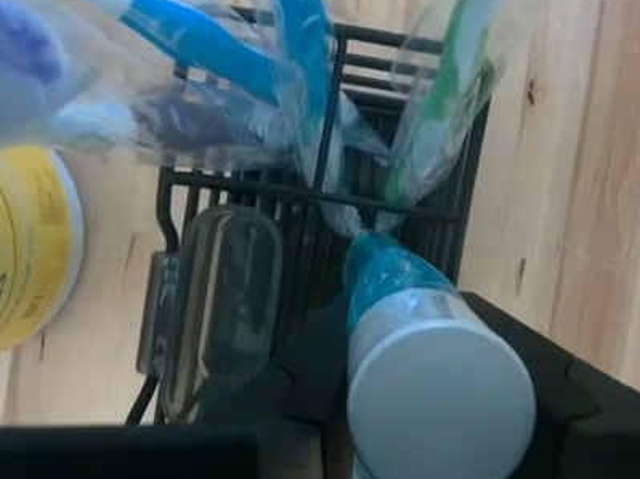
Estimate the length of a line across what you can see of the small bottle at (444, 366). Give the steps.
Actual size ≈ 2.2 cm
Edge pixels: (349, 369), (522, 365)
Size in pixels = √((522 − 349)² + (369 − 365)²) = 173 px
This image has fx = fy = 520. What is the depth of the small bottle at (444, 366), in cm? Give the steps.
Depth = focal length × actual size / size in pixels = 520 × 2.2 / 173 = 6.6 cm
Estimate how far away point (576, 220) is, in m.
0.218
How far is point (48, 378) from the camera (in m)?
0.221
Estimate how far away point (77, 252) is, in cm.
21.0
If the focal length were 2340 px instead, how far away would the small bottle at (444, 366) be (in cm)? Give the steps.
Depth = focal length × actual size / size in pixels = 2340 × 2.2 / 173 = 29.8 cm
